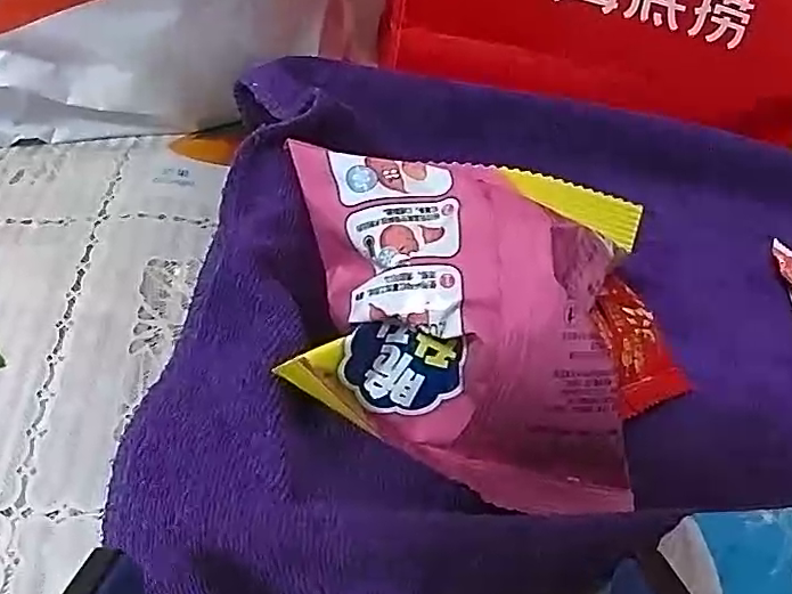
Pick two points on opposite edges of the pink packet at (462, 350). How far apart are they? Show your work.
Physical span ≈ 7.8 cm
Edges: (447, 165), (474, 490)
Span in pixels = √((474 − 447)² + (490 − 165)²) = 326 px
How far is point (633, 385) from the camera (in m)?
0.202
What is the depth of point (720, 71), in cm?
28.3
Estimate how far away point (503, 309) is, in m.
0.148
